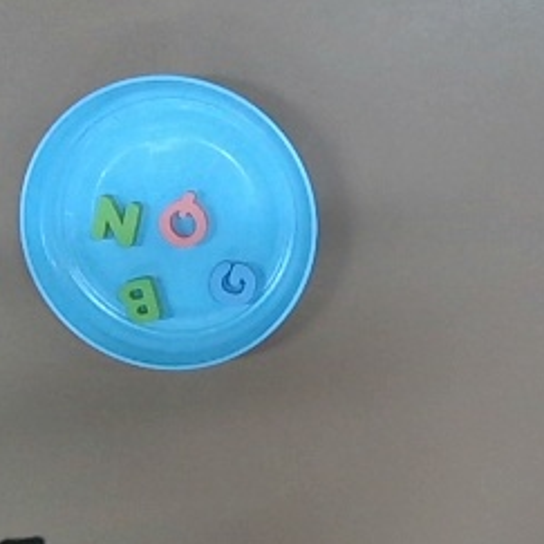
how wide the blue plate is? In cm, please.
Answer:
Roughly 20 centimeters.
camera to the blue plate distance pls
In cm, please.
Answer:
Roughly 59 centimeters.
